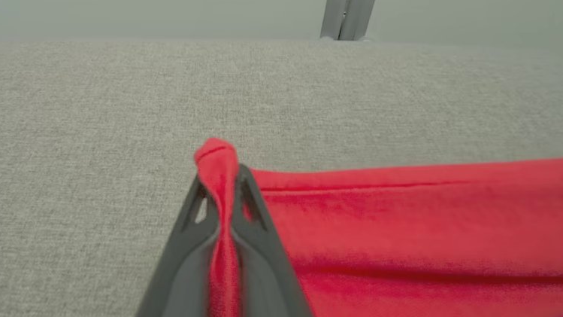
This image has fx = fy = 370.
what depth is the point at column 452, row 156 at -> 0.213 m
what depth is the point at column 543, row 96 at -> 0.270 m
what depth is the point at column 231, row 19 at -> 0.570 m
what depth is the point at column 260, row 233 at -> 0.080 m
